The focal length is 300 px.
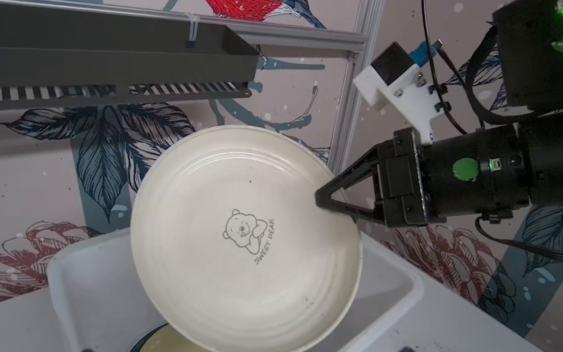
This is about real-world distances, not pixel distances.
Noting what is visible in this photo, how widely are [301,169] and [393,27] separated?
55.9cm

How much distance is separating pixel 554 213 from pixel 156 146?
71.1 centimetres

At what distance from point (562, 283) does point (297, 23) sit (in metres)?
0.665

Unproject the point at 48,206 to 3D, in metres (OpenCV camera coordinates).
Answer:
(-0.399, 0.048, 0.458)

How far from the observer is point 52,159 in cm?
44.2

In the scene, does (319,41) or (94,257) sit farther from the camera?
(319,41)

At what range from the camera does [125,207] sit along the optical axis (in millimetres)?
550

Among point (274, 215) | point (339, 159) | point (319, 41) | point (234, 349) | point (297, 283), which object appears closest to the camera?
point (234, 349)

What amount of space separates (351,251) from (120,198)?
459 mm

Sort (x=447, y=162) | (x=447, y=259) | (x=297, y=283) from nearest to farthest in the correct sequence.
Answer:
(x=447, y=162), (x=297, y=283), (x=447, y=259)

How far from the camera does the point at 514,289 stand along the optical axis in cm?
62.4

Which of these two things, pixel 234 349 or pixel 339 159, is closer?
pixel 234 349

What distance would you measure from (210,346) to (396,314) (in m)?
0.254

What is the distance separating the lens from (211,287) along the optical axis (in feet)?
0.762

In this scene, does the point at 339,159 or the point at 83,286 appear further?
the point at 339,159

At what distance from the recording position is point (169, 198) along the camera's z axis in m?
0.251

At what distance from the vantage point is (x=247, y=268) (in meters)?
0.251

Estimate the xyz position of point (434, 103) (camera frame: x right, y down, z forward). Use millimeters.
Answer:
(127, -57, 273)

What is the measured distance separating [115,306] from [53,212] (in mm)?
196

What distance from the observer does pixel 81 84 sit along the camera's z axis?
0.307 metres

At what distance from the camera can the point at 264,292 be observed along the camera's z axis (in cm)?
24.7

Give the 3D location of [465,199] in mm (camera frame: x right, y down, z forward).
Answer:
(128, 16, 228)

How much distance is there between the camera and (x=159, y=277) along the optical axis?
0.217 meters
